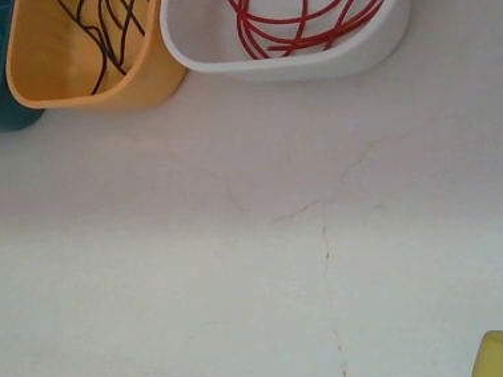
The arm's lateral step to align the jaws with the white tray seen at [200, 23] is 0.4 inches to the left.
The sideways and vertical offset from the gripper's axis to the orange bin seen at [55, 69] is 5.7 inches to the left and 2.4 inches down.
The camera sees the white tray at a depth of 15.1 inches.
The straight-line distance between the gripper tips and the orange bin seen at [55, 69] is 16.8 inches.
